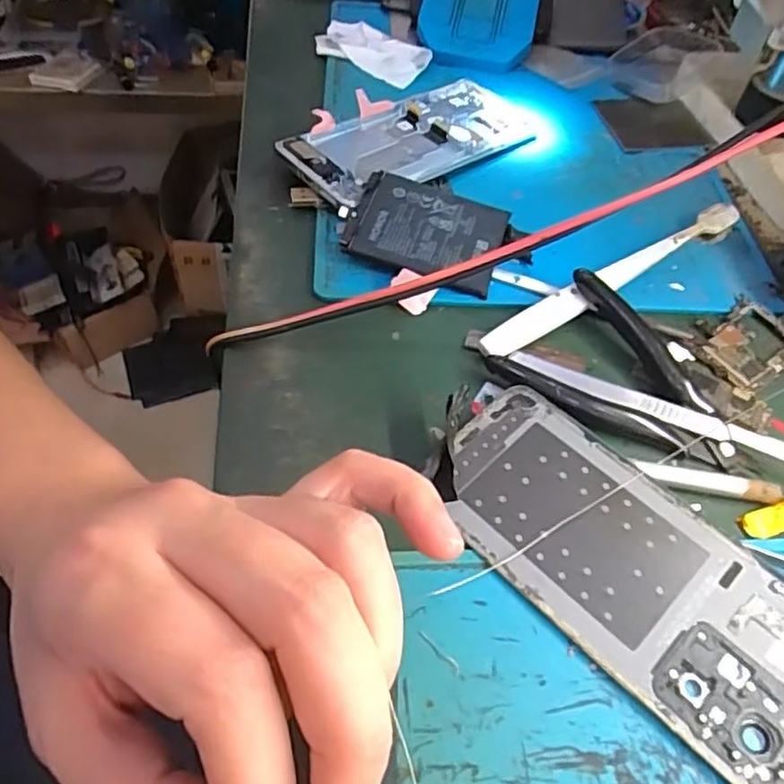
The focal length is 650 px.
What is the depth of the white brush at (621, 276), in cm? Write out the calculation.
Edges: (481, 353), (736, 208)
Physical size parallel to the image plane ≈ 15.0 cm
Size in the image = √((736 - 481)² + (353 - 208)²) = 293 px
Distance from the camera = focal length × physical size / size in the image = 650 × 15.0 / 293 = 33.3 cm
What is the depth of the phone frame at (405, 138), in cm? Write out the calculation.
Edges: (305, 182), (519, 108)
Physical size parallel to the image plane ≈ 13.8 cm
Size in the image = √((519 - 305)² + (182 - 108)²) = 226 px
Distance from the camera = focal length × physical size / size in the image = 650 × 13.8 / 226 = 39.7 cm
